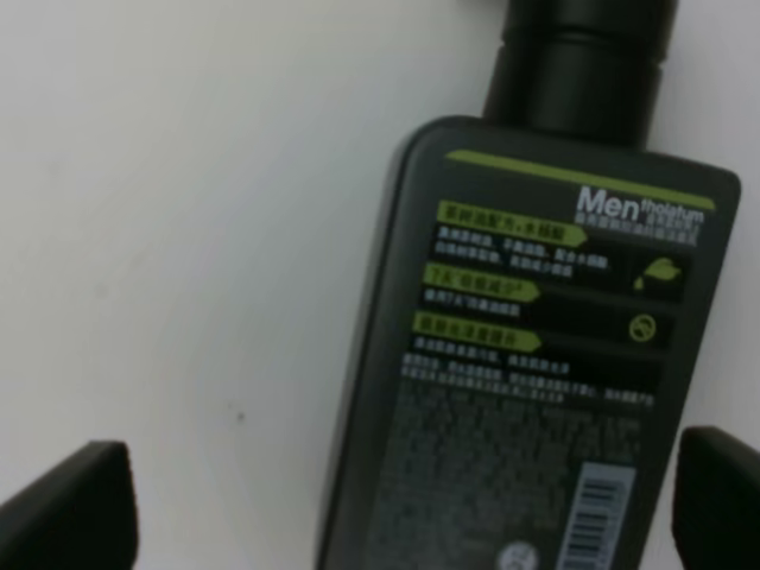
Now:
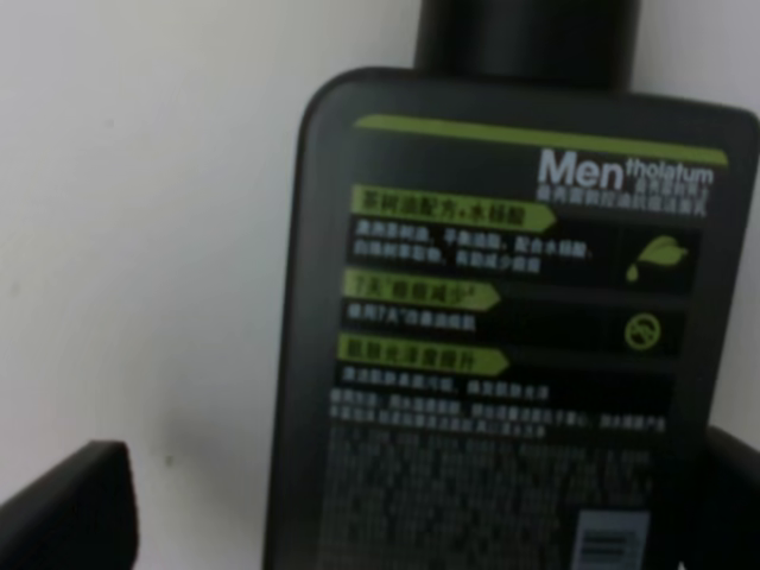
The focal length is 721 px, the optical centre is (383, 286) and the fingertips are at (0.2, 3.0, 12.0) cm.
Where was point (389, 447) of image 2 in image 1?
[444, 401]
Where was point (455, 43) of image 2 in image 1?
[521, 103]
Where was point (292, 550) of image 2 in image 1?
[358, 478]
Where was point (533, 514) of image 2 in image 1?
[548, 462]
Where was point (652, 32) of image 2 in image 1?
[665, 106]
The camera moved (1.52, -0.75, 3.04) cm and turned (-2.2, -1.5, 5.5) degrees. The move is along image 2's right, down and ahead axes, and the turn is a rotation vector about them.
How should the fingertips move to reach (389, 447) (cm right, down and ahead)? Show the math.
Match in image 1: (444, 401)
Lens distortion: small
Without the rotation = (444, 401) rotated by (2.2, 1.5, -5.5) degrees = (472, 366)
Parallax in x = 472 - 389 = 83 px
Pixels from centre = 472 - 383 = 89 px
Depth = (focal length × move right - pixels from centre × move ahead) / parallax = (721 × 1.52 - 89 × 3.04) / 83 = (1095.92 - 270.56) / 83 = 825.36 / 83 = 9.9 cm
Right of the camera = (x - centre x) × depth / focal length = (389 - 383) × 9.9 / 721 = 0.1 cm
Down from the camera = (y - centre y) × depth / focal length = (447 - 286) × 9.9 / 721 = 2.2 cm
From the fingertips = (right, down, depth) - fingertips = (0.1, 2.2, 9.9) - (0.2, 3.0, 12.0) = (-0.1, -0.8, -2.1) cm
If I closed now, would that point be between the fingertips? maybe
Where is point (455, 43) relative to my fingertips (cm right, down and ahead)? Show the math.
Match in image 1: (521, 103)
Lens distortion: small
Without the rotation = (521, 103) rotated by (2.2, 1.5, -5.5) degrees = (522, 59)
Parallax in x = 522 - 455 = 67 px
Pixels from centre = 522 - 383 = 139 px
Depth = (focal length × move right - pixels from centre × move ahead) / parallax = (721 × 1.52 - 139 × 3.04) / 67 = (1095.92 - 422.56) / 67 = 673.36 / 67 = 10.1 cm
Right of the camera = (x - centre x) × depth / focal length = (455 - 383) × 10.1 / 721 = 1.0 cm
Down from the camera = (y - centre y) × depth / focal length = (43 - 286) × 10.1 / 721 = -3.4 cm
From the fingertips = (right, down, depth) - fingertips = (1.0, -3.4, 10.1) - (0.2, 3.0, 12.0) = (0.8, -6.4, -1.9) cm
If I closed now, would that point be between the fingertips? no
